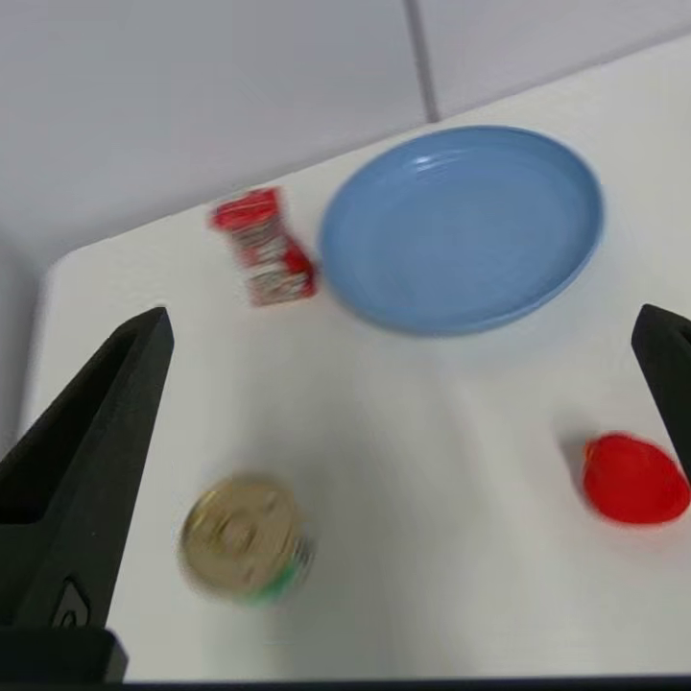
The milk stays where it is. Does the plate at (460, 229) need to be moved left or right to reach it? Left.
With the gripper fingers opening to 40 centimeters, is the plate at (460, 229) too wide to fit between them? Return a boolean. False
